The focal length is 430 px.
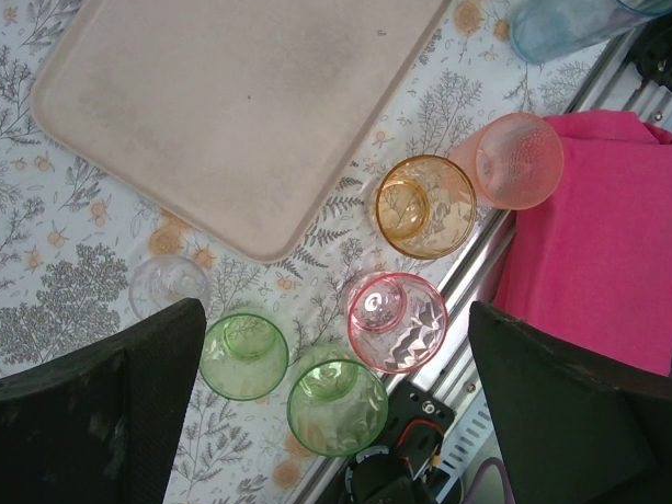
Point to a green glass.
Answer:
(243, 355)

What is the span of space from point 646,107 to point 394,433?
43.6cm

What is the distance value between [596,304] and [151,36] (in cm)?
48.9

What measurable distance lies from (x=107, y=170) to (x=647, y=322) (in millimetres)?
541

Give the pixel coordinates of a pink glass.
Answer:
[396, 320]

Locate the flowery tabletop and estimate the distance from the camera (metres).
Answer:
[50,242], 0.393 metres

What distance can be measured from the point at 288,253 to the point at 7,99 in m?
0.287

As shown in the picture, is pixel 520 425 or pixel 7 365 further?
pixel 7 365

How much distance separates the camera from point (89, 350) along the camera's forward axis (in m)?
0.097

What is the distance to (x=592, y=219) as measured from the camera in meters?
0.405

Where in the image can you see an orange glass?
(428, 207)

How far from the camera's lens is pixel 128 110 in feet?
1.276

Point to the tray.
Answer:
(238,101)

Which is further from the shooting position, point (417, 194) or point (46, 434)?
point (417, 194)

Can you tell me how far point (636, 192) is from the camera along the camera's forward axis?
1.333 feet

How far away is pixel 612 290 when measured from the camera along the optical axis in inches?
16.39

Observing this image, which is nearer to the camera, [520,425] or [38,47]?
[520,425]

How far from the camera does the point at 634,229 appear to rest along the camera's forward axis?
0.411m

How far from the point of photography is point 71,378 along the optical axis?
78 millimetres

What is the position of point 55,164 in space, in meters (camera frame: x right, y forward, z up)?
(-0.257, 0.388, 0.080)

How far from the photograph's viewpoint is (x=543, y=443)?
0.095m

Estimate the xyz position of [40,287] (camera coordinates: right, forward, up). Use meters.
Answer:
(-0.277, 0.395, -0.033)
